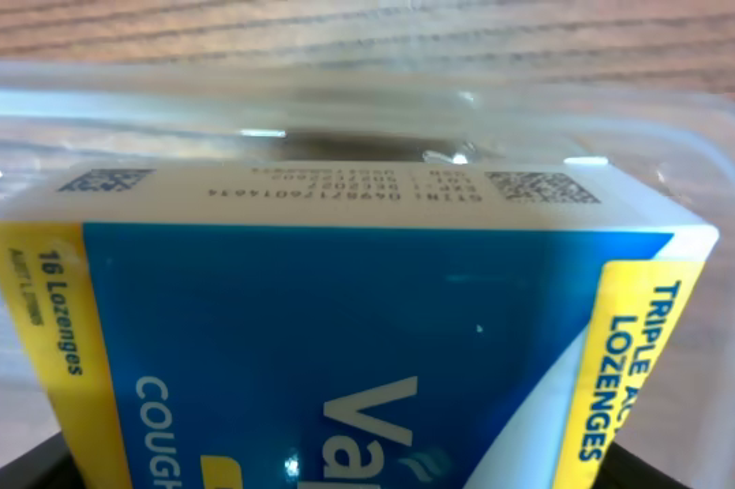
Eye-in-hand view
depth from camera for the box at (x=345, y=342) 0.054 m.
In the wrist view, how should the gripper be shifted to sit in line with the box at (x=345, y=342)? Right: 0.003 m / up: 0.038 m.
